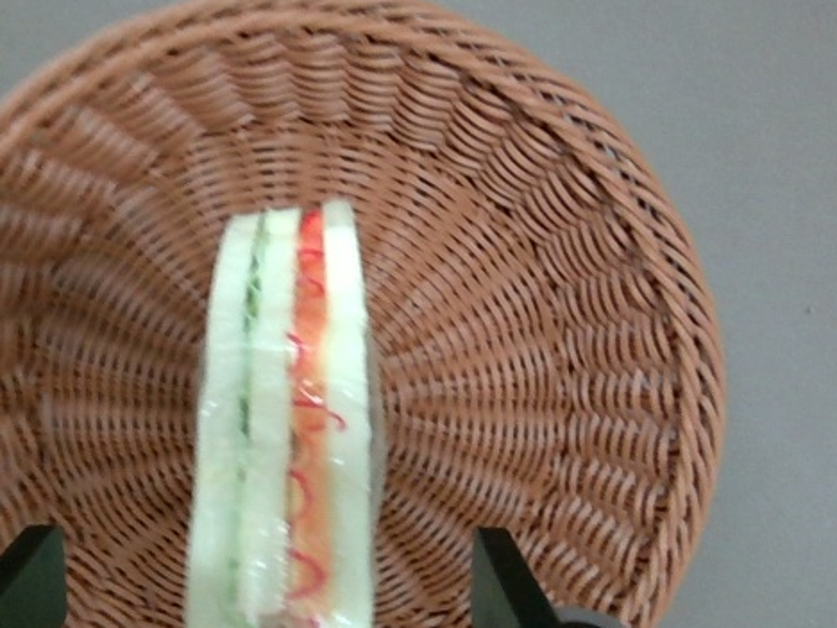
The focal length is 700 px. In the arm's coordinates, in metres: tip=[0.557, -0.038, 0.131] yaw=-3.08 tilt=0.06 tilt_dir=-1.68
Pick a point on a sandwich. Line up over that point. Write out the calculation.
Sandwich: pixel (281, 467)
Going straight down, the gripper lands at: (276, 516)
Error right in the image ≈ 0.001 m
Error up in the image ≈ 0.011 m
Image right, in the arm's axes = (cos(yaw), sin(yaw)) = (cos(-3.08), sin(-3.08)) = (-0.998, -0.062)
Image up, in the arm's axes = (-sin(yaw), cos(yaw)) = (0.062, -0.998)
Move = error right * image right + error up * image up = 0.001 * (-0.998, -0.062) + 0.011 * (0.062, -0.998) = (0.000, -0.011) m
New position = tip + move = (0.557, -0.038) + (0.000, -0.011) = (0.557, -0.049) m
Length of the move = sqrt(0.000^2 + (-0.011)^2) = 0.011 m
Lined up to begin with (within 0.02 m)? 0.011 < 0.02, so yes
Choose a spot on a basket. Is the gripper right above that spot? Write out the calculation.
Basket: pixel (535, 306)
Going straight down, the gripper lands at: (276, 516)
Error right in the image ≈ 0.099 m
Error up in the image ≈ 0.042 m
Image right, in the arm's axes = (cos(yaw), sin(yaw)) = (cos(-3.08), sin(-3.08)) = (-0.998, -0.062)
Image up, in the arm's axes = (-sin(yaw), cos(yaw)) = (0.062, -0.998)
Move = error right * image right + error up * image up = 0.099 * (-0.998, -0.062) + 0.042 * (0.062, -0.998) = (-0.096, -0.048) m
New position = tip + move = (0.557, -0.038) + (-0.096, -0.048) = (0.461, -0.086) m
Length of the move = sqrt((-0.096)^2 + (-0.048)^2) = 0.107 m
Lined up (within 0.02 m)? 0.107 >= 0.02, so no
